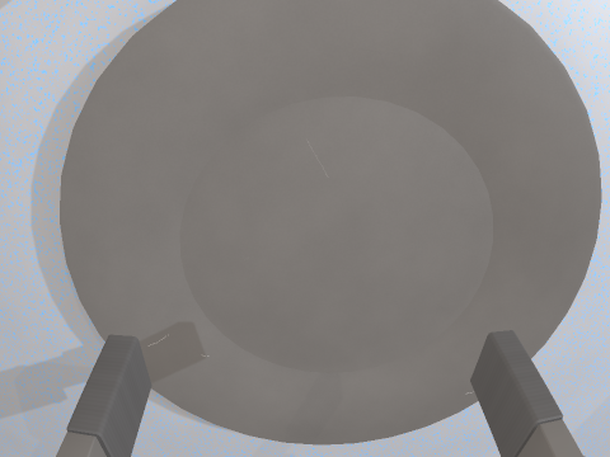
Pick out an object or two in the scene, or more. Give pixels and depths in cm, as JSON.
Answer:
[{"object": "plate", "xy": [329, 207], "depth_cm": 17.8}]

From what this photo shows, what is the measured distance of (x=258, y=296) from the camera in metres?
0.199

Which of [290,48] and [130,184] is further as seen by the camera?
[130,184]

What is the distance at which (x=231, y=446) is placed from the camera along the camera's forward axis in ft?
0.872

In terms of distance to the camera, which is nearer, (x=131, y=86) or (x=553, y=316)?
(x=131, y=86)

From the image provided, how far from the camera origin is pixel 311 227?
182 mm

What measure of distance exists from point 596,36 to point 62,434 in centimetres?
43.1

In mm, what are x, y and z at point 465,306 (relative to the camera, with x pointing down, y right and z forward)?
(40, 83, 205)

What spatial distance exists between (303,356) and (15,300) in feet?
0.568

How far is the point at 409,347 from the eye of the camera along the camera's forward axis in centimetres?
21.6

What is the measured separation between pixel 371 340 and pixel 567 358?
0.145m

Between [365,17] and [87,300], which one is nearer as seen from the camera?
[365,17]

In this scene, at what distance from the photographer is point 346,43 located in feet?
0.463

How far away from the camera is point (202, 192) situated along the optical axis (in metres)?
0.174

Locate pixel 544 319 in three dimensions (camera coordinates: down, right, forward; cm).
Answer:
(4.8, 12.8, 19.7)

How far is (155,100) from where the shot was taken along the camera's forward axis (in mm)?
147

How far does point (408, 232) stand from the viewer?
0.184 meters

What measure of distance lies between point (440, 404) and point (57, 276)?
229 millimetres
